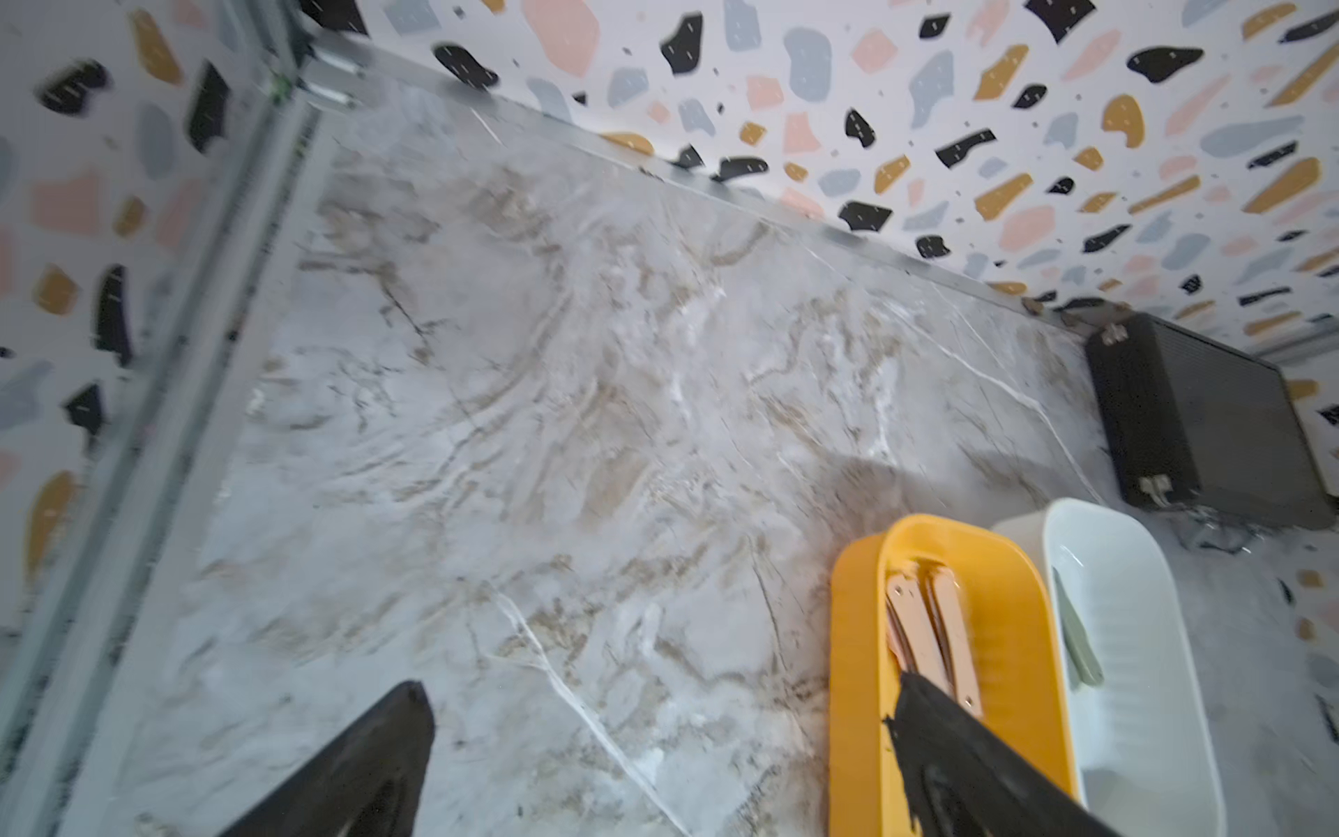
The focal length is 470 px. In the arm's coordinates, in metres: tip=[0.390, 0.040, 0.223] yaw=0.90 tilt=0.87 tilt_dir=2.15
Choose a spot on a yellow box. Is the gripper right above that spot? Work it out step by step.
Yellow box: at (1015, 643)
Going straight down, the gripper lands at: (540, 645)
Error right in the picture: about 0.337 m
Error up in the picture: about -0.005 m
Picture right, in the arm's axes = (cos(yaw), sin(yaw)) = (cos(0.90), sin(0.90)) = (0.622, 0.783)
Picture up, in the arm's axes = (-sin(yaw), cos(yaw)) = (-0.783, 0.622)
Move = error right * picture right + error up * picture up = 0.337 * (0.622, 0.783) + (-0.005) * (-0.783, 0.622) = (0.214, 0.261) m
New position = tip + move = (0.390, 0.040) + (0.214, 0.261) = (0.604, 0.301) m
Distance to move = sqrt(0.214^2 + 0.261^2) = 0.338 m
Lined up (within 0.02 m)? 0.338 >= 0.02, so no
